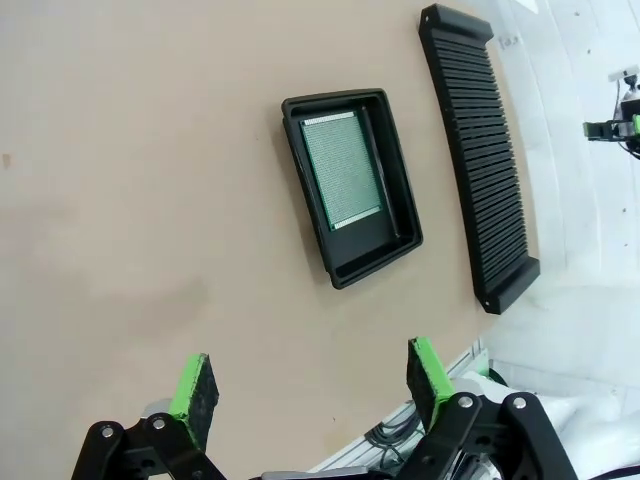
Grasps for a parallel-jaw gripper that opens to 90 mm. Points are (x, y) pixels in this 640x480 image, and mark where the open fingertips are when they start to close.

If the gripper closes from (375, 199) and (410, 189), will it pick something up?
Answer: Yes

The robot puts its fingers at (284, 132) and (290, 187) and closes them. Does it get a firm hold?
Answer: No

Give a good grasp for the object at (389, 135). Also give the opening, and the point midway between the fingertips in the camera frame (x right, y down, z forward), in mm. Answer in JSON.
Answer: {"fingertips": [[262, 164], [310, 155]], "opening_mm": 55, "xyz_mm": [-29, -80, 338]}

